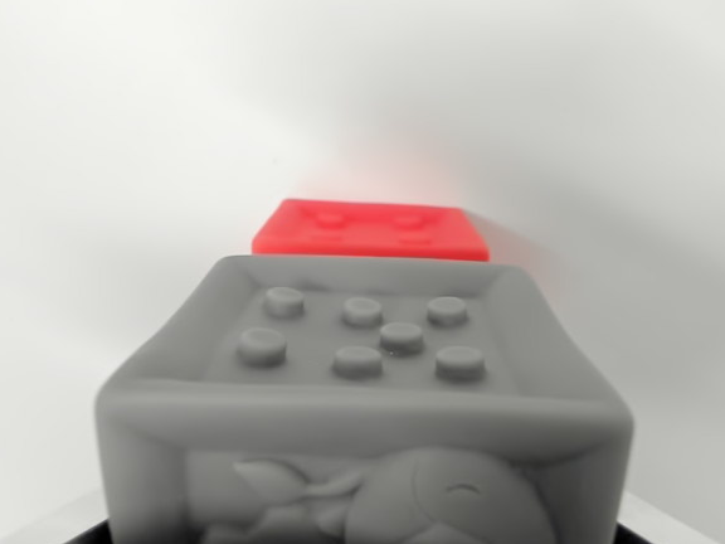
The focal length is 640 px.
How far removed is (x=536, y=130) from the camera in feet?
0.61

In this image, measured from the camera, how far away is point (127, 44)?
0.601 feet

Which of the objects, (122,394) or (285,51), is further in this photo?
(285,51)

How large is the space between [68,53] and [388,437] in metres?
0.16

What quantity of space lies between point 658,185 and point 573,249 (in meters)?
0.03

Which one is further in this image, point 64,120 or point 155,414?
point 64,120

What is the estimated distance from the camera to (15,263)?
201 mm

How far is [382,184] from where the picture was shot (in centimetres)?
19.2

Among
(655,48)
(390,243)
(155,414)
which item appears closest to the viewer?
(155,414)

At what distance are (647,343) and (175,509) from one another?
17.2cm

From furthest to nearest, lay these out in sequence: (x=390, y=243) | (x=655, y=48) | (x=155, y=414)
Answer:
(x=655, y=48) > (x=390, y=243) > (x=155, y=414)

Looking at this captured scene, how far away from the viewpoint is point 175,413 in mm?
68

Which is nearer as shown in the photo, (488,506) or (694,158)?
(488,506)

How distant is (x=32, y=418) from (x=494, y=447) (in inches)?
7.64

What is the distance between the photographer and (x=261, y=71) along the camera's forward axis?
18.4 centimetres

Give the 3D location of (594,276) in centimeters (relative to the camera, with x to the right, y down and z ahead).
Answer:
(7.3, 0.1, 19.8)

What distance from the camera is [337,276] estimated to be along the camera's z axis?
0.10 meters

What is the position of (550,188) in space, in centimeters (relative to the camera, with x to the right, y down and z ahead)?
(5.7, -2.5, 19.1)

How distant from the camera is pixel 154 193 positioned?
0.638 feet

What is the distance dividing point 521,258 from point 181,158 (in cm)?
10.7

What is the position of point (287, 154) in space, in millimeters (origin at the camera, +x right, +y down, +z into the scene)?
(-22, -35, 190)

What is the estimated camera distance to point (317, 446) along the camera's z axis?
0.07 m

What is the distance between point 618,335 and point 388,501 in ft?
0.51
